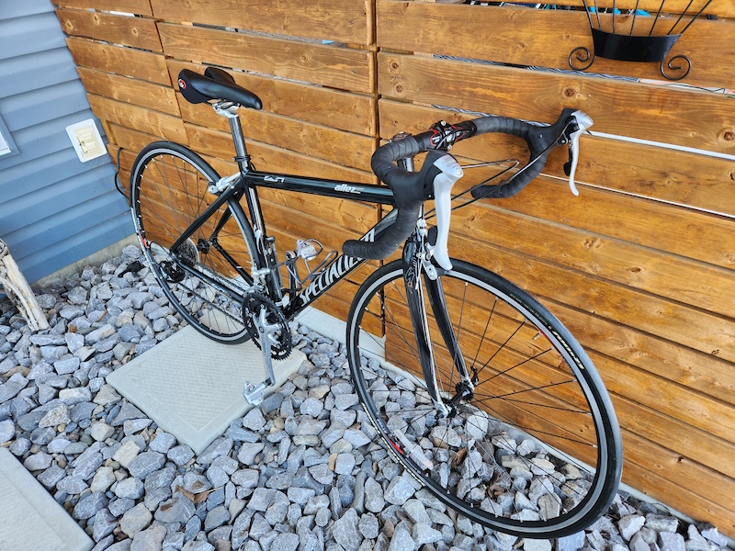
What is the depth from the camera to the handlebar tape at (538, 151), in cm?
96.2
